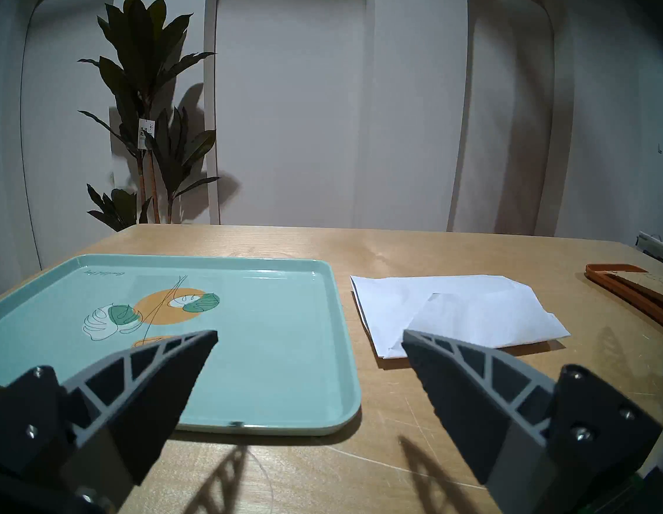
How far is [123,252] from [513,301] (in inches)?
19.75

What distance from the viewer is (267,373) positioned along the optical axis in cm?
19.1

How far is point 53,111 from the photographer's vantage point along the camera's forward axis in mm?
1251

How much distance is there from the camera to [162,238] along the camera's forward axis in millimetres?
459

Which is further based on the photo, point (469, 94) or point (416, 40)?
point (469, 94)

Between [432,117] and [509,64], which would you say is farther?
[509,64]

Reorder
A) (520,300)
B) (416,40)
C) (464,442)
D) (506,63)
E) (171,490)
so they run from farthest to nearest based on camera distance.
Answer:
(506,63)
(416,40)
(520,300)
(171,490)
(464,442)

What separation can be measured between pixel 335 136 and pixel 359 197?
36.1 cm

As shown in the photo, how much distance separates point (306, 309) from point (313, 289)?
4.4 centimetres

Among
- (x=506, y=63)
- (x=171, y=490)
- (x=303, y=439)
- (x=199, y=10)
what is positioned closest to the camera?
(x=171, y=490)

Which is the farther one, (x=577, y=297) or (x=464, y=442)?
(x=577, y=297)

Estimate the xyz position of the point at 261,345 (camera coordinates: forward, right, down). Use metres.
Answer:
(0.218, -0.054, 0.070)

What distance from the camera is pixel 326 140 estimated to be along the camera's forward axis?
1550mm

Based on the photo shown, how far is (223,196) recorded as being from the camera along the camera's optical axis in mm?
1589

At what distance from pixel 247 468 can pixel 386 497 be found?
0.227ft

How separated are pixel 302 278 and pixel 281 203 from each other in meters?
1.37

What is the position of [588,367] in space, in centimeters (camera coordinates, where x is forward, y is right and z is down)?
(20.6, 21.8, 9.3)

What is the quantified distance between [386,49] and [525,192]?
1319 mm

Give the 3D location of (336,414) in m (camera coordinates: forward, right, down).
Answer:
(0.162, 0.004, 0.093)

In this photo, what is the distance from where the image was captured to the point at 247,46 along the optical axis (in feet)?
4.40

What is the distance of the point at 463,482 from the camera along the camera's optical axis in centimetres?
12.6

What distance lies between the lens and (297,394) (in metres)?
0.18

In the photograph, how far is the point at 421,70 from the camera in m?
1.34
